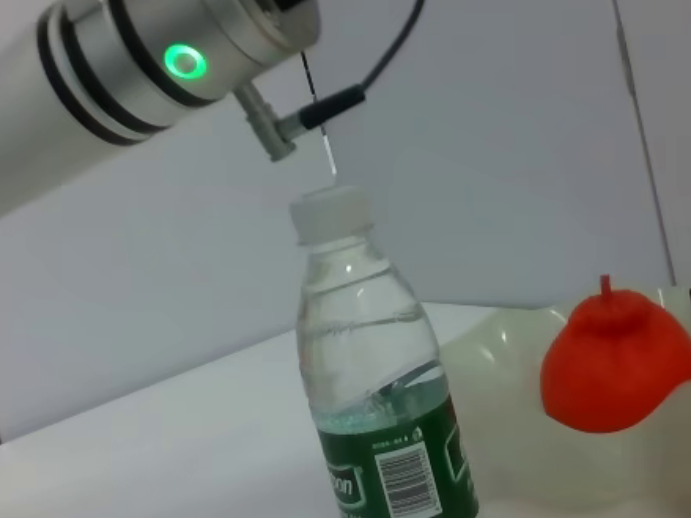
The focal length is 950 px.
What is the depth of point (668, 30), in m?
0.63
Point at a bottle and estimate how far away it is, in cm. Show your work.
Location: (373, 378)
Edge pixels: (313, 413), (446, 381)
Span in the image = √((446 - 313)² + (413 - 381)²) = 137 px
Actual span ≈ 5.7 cm
Depth = focal length · actual span / span in the image = 950 · 5.7 / 137 = 39.5 cm
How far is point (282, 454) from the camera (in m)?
0.62
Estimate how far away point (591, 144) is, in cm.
71.2
